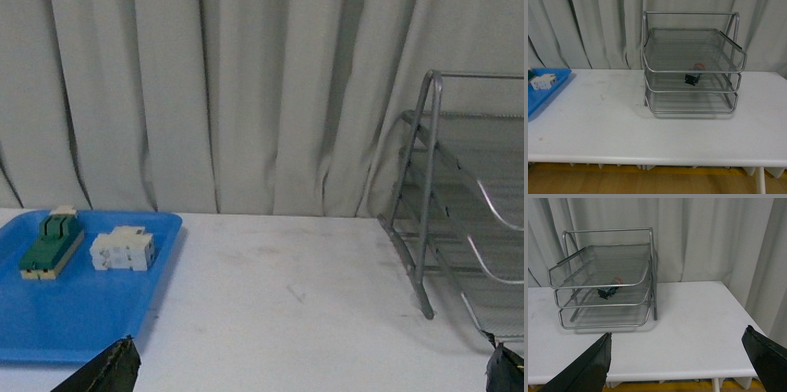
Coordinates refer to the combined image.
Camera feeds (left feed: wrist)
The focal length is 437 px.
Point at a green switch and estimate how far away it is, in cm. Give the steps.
Location: (51, 245)
Opposite edges: (36, 237), (69, 256)
Size in pixels = sqrt((69 - 36)^2 + (256 - 237)^2) = 38 px
Real size ≈ 5.2 cm
Depth = focal length * real size / size in pixels = 437 * 5.2 / 38 = 59.8 cm
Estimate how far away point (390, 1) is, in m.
0.551
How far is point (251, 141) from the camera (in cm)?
67.2
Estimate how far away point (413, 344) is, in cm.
48.7
